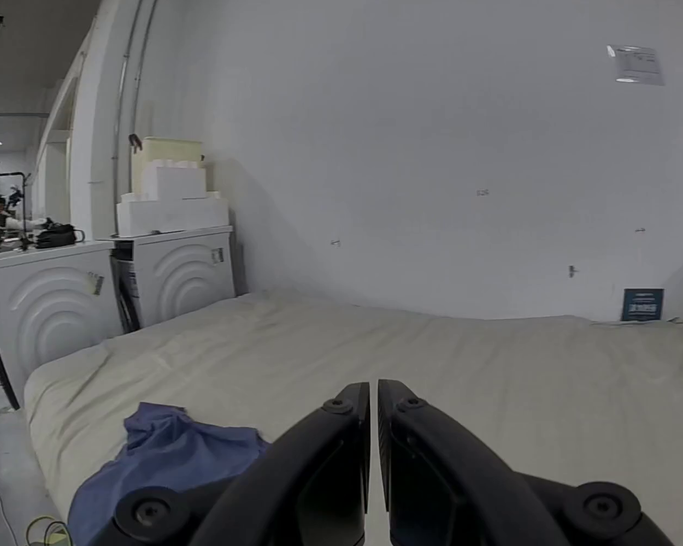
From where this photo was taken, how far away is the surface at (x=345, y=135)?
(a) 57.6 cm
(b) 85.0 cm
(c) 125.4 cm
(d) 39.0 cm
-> c
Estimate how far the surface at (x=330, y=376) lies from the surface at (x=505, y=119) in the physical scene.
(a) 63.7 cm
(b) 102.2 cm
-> b
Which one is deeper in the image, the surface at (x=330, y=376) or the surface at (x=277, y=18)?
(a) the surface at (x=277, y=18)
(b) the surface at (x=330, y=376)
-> a
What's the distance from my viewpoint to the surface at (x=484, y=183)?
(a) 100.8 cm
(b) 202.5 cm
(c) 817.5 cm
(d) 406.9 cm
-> a
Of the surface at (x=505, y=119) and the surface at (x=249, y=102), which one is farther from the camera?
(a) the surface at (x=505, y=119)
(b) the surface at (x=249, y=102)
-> b
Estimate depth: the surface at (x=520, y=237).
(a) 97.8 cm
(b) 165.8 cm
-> a
